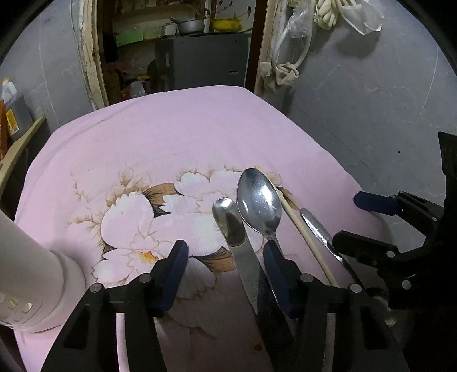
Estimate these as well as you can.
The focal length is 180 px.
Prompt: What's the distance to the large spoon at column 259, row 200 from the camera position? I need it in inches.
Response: 5.3 inches

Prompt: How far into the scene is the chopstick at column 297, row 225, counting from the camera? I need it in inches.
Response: 5.4 inches

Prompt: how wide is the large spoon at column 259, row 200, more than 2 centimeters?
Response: yes

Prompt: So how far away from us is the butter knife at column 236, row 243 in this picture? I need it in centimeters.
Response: 12.5 centimeters

